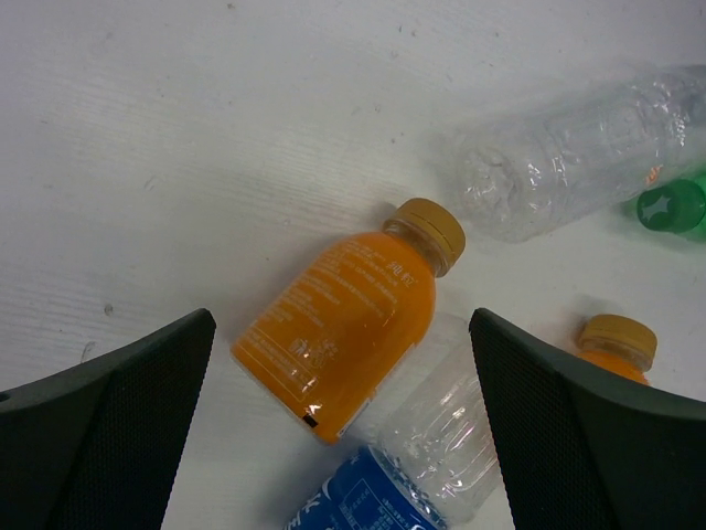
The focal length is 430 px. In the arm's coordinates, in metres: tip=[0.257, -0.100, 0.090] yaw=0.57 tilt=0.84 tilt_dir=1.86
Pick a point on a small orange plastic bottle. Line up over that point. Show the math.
Small orange plastic bottle: at (364, 282)
Going straight down, the gripper lands at: (321, 328)
Offset right in the picture ~ 0.019 m
Offset up in the picture ~ 0.017 m
Picture right, in the arm's axes = (cos(yaw), sin(yaw)) = (cos(0.57), sin(0.57)) = (0.842, 0.540)
Picture up, in the arm's axes = (-sin(yaw), cos(yaw)) = (-0.540, 0.842)
Move = offset right * picture right + offset up * picture up = 0.019 * (0.842, 0.540) + 0.017 * (-0.540, 0.842) = (0.007, 0.025) m
New position = tip + move = (0.257, -0.100) + (0.007, 0.025) = (0.264, -0.075) m
Distance to move = sqrt(0.007**2 + 0.025**2) = 0.026 m
Lined up before moving (within 0.02 m)? 0.026 >= 0.02, so no
